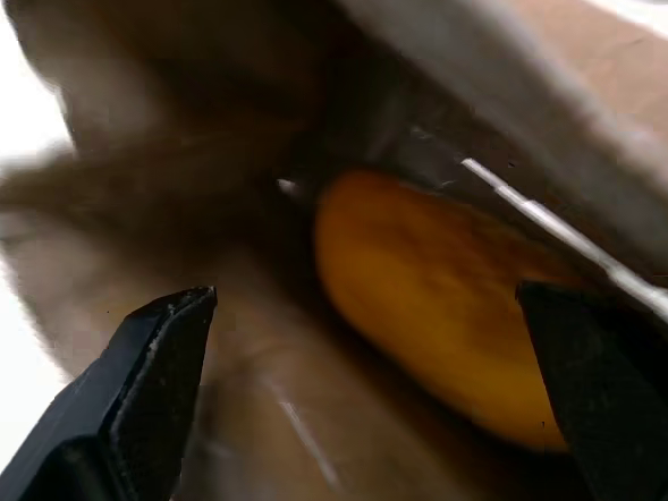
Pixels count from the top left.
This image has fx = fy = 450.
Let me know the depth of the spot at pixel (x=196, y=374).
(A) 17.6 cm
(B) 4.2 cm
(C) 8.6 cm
C
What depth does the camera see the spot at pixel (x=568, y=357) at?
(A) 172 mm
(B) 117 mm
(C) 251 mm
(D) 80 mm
D
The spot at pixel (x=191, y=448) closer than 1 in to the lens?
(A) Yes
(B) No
B
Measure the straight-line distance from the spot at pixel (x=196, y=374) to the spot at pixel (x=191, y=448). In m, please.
0.016 m
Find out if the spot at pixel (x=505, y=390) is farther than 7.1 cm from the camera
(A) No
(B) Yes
B
